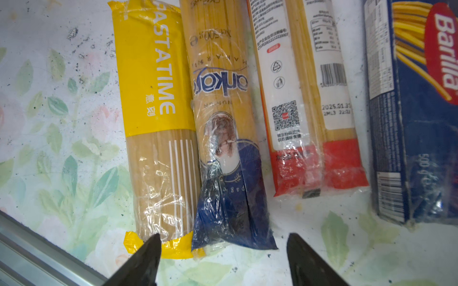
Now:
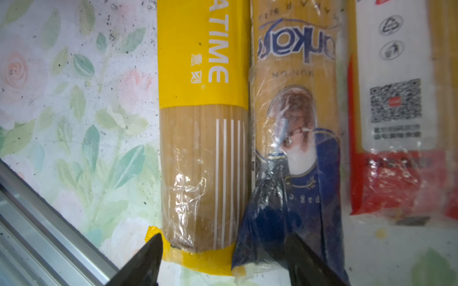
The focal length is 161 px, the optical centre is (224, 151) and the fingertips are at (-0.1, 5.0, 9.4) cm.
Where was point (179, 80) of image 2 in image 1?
[138, 115]
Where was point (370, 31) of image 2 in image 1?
[267, 69]
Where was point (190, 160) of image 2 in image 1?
[152, 173]
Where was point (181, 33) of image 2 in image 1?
[137, 79]
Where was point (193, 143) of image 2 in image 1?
[154, 160]
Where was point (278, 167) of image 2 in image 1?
[215, 169]
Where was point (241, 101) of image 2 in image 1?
[187, 125]
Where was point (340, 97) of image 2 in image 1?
[261, 113]
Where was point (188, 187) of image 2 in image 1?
[152, 194]
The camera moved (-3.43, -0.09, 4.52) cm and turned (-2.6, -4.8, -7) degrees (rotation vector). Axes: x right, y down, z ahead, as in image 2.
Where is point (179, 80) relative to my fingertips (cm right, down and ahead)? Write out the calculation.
Same point in image 1: (138, 115)
Lens distortion: small
Without the rotation = (138, 115) rotated by (2.6, 4.8, 7) degrees = (159, 100)
Parallax in x = 159 - 179 = -20 px
Pixels from centre = 159 - 224 = -65 px
Depth = (focal length × move right - pixels from centre × move ahead) / parallax = (161 × (-3.43) - (-65) × 4.52) / (-20) = (-552.23 - (-293.8)) / (-20) = -258.43 / (-20) = 12.9 cm
Right of the camera ≈ -3.6 cm
Down from the camera ≈ -5.3 cm
From the fingertips = (right, down, depth) - fingertips = (-3.6, -5.3, 12.9) - (-0.1, 5.0, 9.4) = (-3.5, -10.3, 3.5) cm
Between the fingers? no
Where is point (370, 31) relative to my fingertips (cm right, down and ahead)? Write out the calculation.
Same point in image 1: (267, 69)
Lens distortion: small
Without the rotation = (267, 69) rotated by (2.6, 4.8, 7) degrees = (294, 64)
Parallax in x = 294 - 370 = -76 px
Pixels from centre = 294 - 224 = 70 px
Depth = (focal length × move right - pixels from centre × move ahead) / parallax = (161 × (-3.43) - 70 × 4.52) / (-76) = (-552.23 - 316.4) / (-76) = -868.63 / (-76) = 11.4 cm
Right of the camera ≈ 10.4 cm
Down from the camera ≈ -8.0 cm
From the fingertips = (right, down, depth) - fingertips = (10.4, -8.0, 11.4) - (-0.1, 5.0, 9.4) = (10.5, -13.0, 2.0) cm
Between the fingers? no
